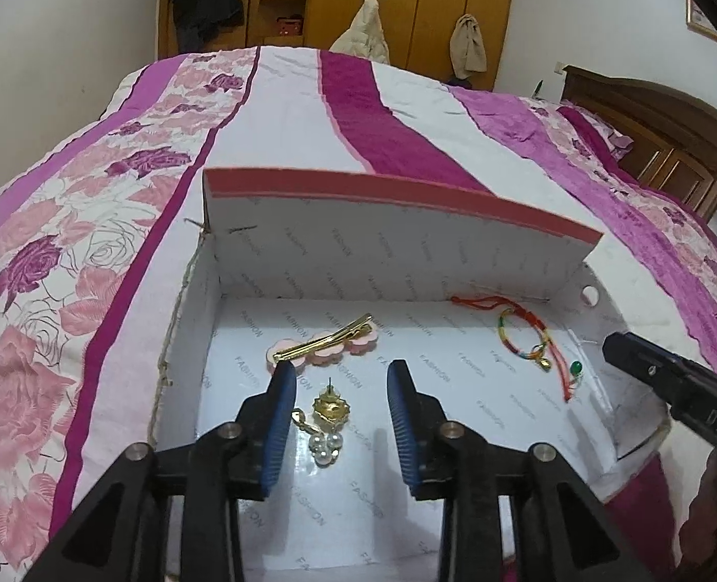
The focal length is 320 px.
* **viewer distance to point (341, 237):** 6.8 inches.
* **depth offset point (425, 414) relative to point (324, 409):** -2.2 inches.
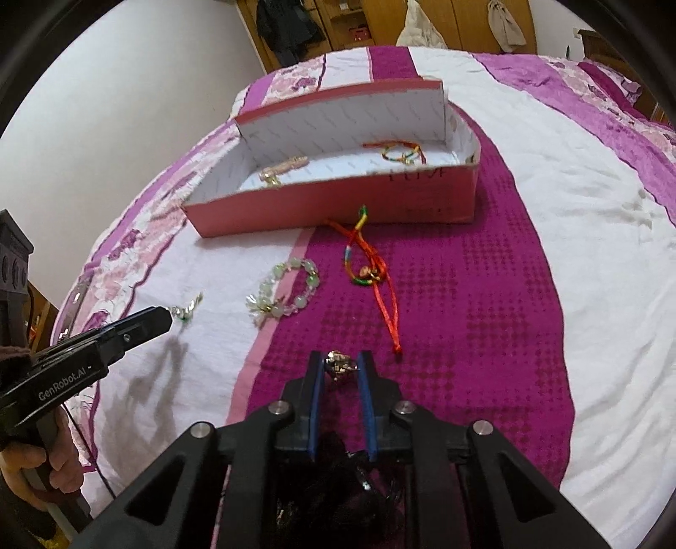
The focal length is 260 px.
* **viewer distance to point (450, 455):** 2.4 inches.
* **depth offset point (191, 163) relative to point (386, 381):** 16.1 inches.
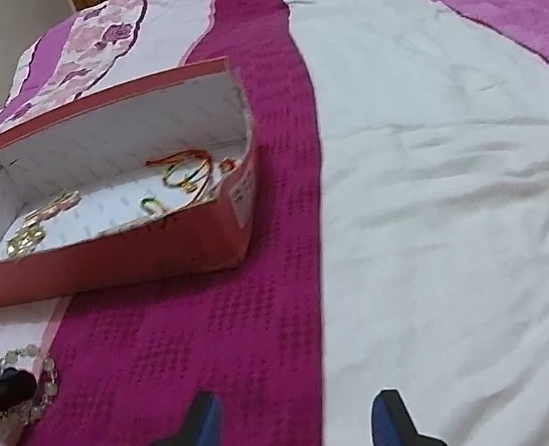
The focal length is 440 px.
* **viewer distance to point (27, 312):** 11.0 inches.
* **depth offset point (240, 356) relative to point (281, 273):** -1.5 inches.
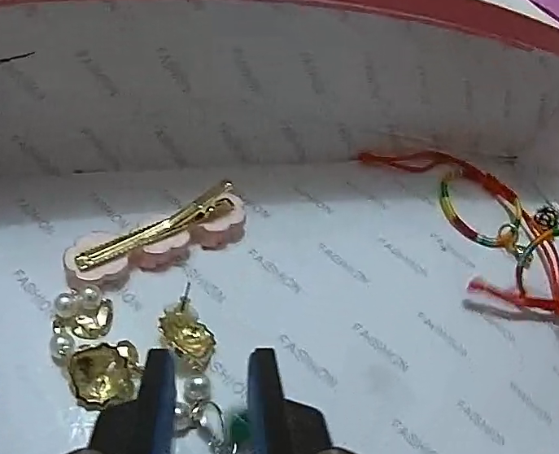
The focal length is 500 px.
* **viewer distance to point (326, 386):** 5.6 inches.
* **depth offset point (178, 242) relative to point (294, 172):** -1.9 inches.
